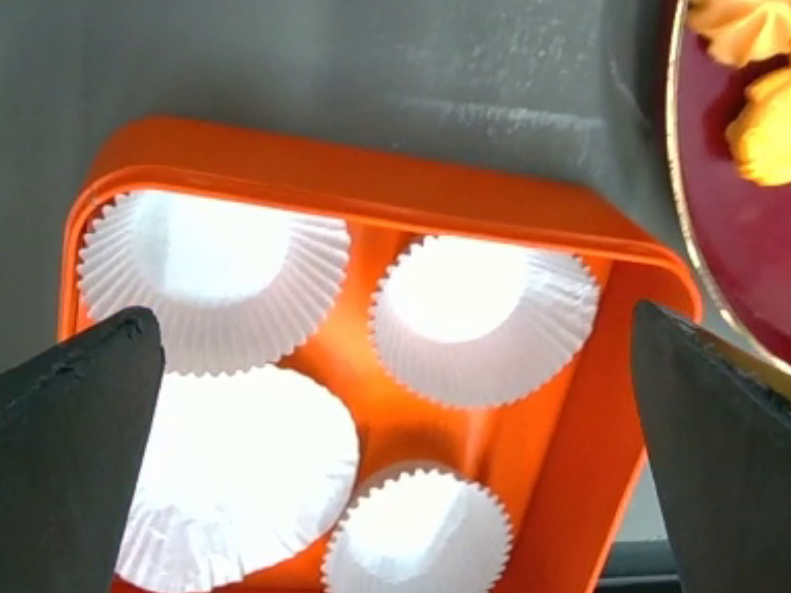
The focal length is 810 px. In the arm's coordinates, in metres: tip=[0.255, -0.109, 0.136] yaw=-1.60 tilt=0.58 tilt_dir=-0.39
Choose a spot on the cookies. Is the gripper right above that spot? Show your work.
Cookies: at (789, 106)
Where the gripper would land: (338, 215)
Error right in the image ≈ 0.157 m
Error up in the image ≈ 0.015 m
Image right, in the arm's axes = (cos(yaw), sin(yaw)) = (cos(-1.60), sin(-1.60)) = (-0.029, -1.000)
Image up, in the arm's axes = (-sin(yaw), cos(yaw)) = (1.000, -0.029)
Move = error right × image right + error up × image up = 0.157 × (-0.029, -1.000) + 0.015 × (1.000, -0.029) = (0.010, -0.157) m
Goal = tip + move = (0.255, -0.109) + (0.010, -0.157) = (0.265, -0.266) m
Length of the move = √(0.010² + (-0.157)²) = 0.157 m
Lined up (within 0.02 m)? 0.157 ≥ 0.02, so no
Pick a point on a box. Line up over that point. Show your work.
Box: at (604, 403)
Where the gripper would land: (338, 215)
Error right in the image ≈ 0.098 m
Error up in the image ≈ -0.089 m
Image right, in the arm's axes = (cos(yaw), sin(yaw)) = (cos(-1.60), sin(-1.60)) = (-0.029, -1.000)
Image up, in the arm's axes = (-sin(yaw), cos(yaw)) = (1.000, -0.029)
Move = error right × image right + error up × image up = 0.098 × (-0.029, -1.000) + (-0.089) × (1.000, -0.029) = (-0.092, -0.095) m
Goal = tip + move = (0.255, -0.109) + (-0.092, -0.095) = (0.163, -0.204) m
Length of the move = √((-0.092)² + (-0.095)²) = 0.132 m
Lined up to begin with (within 0.02 m)? 0.132 ≥ 0.02, so no
